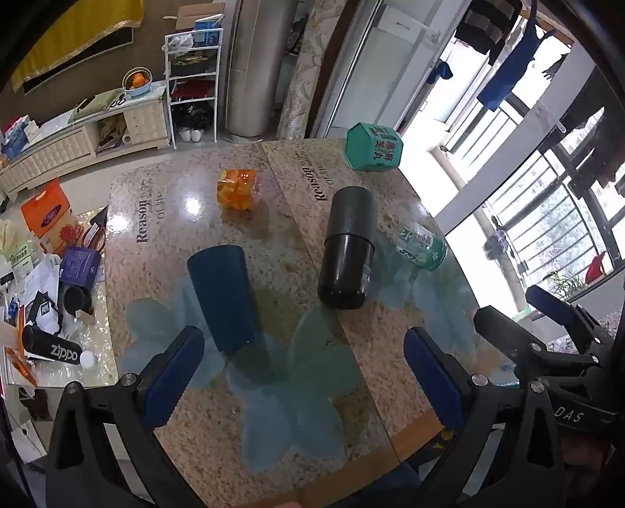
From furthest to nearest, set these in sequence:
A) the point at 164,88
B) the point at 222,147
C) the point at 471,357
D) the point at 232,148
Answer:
the point at 222,147 > the point at 164,88 > the point at 232,148 > the point at 471,357

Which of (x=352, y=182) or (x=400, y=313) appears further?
(x=352, y=182)

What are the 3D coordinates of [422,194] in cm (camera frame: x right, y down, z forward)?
(98.4, -56.2, 183.2)

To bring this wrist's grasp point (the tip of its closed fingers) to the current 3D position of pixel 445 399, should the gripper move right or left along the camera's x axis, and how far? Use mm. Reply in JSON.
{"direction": "right", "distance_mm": 52}

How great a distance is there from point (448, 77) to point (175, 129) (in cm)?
191.2

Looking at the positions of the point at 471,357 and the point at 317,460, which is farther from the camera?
the point at 471,357

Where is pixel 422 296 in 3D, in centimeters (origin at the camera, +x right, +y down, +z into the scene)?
(20.8, 6.5, 39.5)

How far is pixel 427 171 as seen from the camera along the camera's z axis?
6.684ft

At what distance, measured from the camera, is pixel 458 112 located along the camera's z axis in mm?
1760

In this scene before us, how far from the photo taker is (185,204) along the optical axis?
360mm

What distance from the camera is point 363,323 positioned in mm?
345

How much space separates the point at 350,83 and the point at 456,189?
1.55 metres

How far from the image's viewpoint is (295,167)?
45.7 cm

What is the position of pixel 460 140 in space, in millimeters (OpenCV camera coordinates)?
(1700, -1326, 2016)

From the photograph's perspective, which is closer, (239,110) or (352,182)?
(352,182)

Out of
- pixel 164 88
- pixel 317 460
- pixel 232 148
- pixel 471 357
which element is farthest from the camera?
pixel 164 88

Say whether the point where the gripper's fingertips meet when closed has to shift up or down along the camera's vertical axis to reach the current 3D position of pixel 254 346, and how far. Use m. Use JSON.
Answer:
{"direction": "down", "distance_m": 0.077}

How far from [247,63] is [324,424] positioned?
1.63 m

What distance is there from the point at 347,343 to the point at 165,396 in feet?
0.94

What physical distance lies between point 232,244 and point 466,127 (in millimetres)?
2762

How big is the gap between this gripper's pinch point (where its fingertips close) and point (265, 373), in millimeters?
195

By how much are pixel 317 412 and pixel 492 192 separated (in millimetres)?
786

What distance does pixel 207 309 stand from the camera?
0.25 metres

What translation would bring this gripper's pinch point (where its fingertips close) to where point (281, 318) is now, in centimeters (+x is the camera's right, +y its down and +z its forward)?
(-3.5, 4.5, 18.9)

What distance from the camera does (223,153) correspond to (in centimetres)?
43.1

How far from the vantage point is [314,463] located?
23.5 centimetres

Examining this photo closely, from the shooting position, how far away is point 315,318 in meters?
0.33
